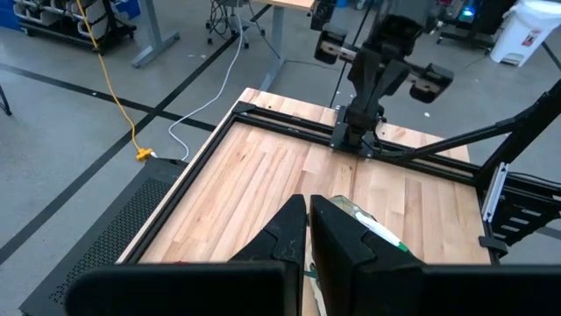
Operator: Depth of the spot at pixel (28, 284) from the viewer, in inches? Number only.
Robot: 51.0
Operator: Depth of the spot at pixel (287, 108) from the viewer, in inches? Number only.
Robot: 37.7
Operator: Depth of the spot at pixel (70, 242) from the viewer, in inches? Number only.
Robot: 56.7
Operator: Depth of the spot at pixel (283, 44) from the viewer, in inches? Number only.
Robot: 123.7
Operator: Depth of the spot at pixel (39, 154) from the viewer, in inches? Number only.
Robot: 71.5
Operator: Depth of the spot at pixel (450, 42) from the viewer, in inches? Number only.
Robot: 141.0
